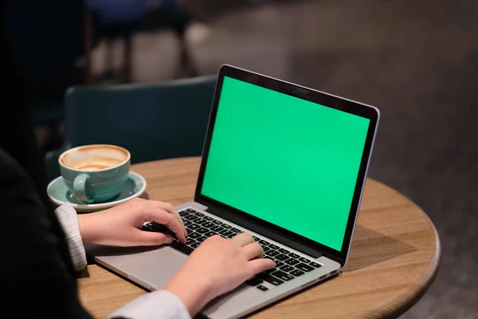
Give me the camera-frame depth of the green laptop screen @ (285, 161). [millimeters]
roughly 1510 millimeters

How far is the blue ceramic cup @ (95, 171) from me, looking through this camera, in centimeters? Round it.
roughly 157 centimeters

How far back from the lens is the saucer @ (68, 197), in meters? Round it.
roughly 1.62 meters

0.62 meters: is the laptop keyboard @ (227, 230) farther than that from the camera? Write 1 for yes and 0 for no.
1

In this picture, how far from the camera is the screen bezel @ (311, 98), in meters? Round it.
roughly 1.47 meters

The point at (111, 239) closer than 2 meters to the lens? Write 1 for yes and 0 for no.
1

